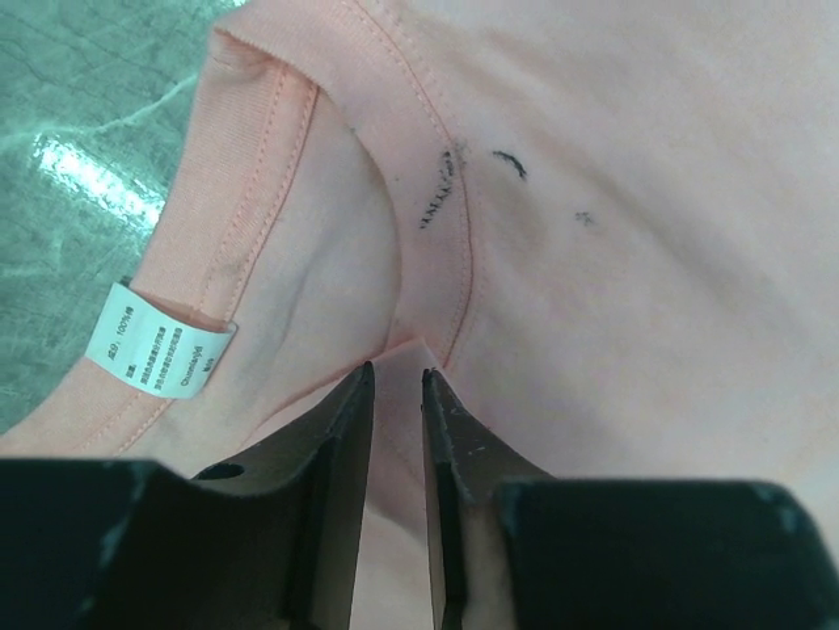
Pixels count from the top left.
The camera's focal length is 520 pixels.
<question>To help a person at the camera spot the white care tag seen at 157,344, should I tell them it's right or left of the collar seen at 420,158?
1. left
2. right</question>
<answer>1</answer>
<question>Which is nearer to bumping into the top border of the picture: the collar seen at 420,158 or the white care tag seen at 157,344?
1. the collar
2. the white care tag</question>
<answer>1</answer>
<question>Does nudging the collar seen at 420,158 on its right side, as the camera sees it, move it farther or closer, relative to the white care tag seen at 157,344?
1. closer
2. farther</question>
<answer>1</answer>
